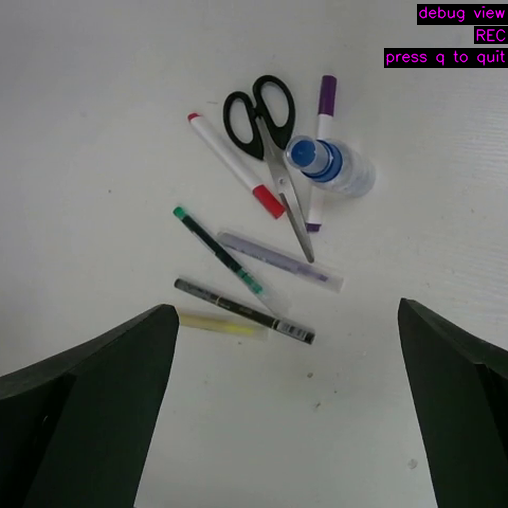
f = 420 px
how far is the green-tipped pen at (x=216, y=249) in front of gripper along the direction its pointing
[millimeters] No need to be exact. 164
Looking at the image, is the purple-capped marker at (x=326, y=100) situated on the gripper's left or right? right
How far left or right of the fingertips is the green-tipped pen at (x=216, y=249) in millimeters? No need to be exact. left 70
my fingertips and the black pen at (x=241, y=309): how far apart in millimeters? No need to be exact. 230
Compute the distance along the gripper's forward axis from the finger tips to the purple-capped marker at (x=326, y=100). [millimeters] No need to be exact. 223
